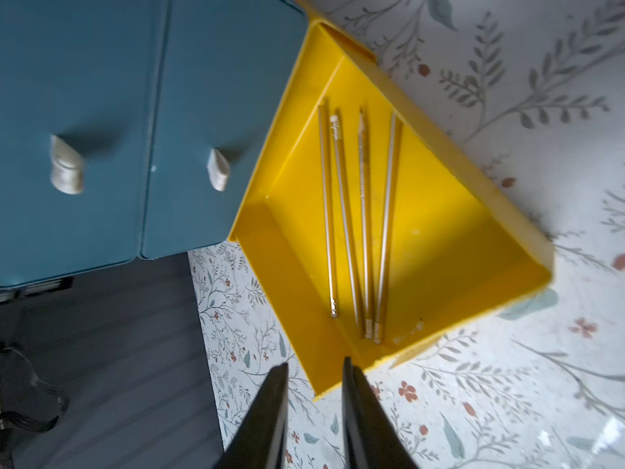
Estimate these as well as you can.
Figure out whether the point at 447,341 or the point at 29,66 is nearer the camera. The point at 29,66 is the nearer one.
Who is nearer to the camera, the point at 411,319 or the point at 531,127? Going with the point at 531,127.
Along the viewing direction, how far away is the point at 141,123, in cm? Roughly 13.6cm.
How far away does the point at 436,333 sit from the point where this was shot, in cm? Estimated at 12.9cm.
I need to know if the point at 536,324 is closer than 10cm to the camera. No.
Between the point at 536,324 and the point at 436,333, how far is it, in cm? I'd say 7.7cm.
